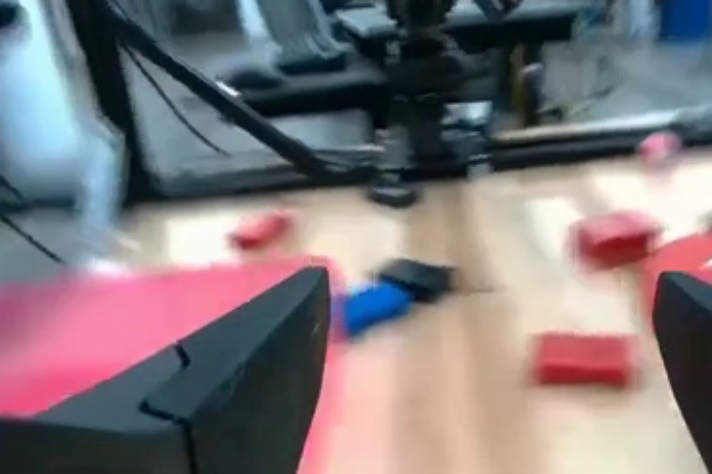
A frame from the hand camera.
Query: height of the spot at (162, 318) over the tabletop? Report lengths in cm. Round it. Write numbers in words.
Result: Four centimetres
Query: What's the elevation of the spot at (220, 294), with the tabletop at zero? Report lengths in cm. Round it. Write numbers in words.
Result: Five centimetres
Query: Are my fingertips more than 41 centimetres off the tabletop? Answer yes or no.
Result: No
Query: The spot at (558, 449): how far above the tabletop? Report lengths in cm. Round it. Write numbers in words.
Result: Zero centimetres
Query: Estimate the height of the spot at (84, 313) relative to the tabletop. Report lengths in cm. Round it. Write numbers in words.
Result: Four centimetres
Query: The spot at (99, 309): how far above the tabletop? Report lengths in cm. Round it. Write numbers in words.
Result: Five centimetres
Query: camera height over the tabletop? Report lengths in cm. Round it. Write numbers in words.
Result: Twenty-five centimetres
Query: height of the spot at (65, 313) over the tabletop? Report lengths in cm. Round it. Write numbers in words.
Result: Five centimetres
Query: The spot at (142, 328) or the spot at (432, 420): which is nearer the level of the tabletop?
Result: The spot at (432, 420)
